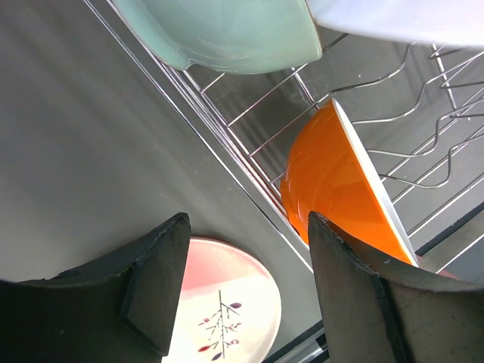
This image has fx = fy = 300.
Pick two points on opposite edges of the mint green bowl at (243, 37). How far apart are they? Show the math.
Real size ≈ 7.0 cm
Edges: (137, 37), (318, 37)
Size in pixels = 318 − 137 = 181 px
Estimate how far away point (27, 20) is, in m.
0.180
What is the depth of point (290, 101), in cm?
24.2
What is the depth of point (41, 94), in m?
0.195
